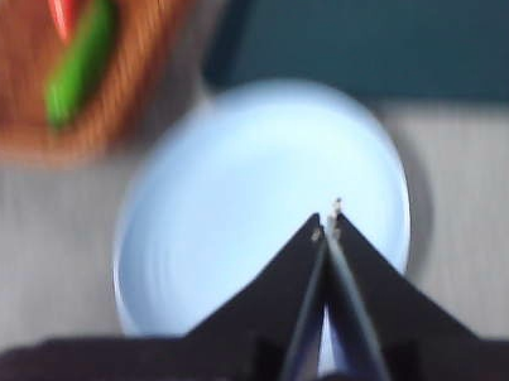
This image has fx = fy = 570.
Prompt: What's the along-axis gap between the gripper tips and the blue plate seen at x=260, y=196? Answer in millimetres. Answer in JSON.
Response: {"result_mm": 238}

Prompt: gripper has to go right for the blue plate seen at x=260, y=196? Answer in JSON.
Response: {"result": false}

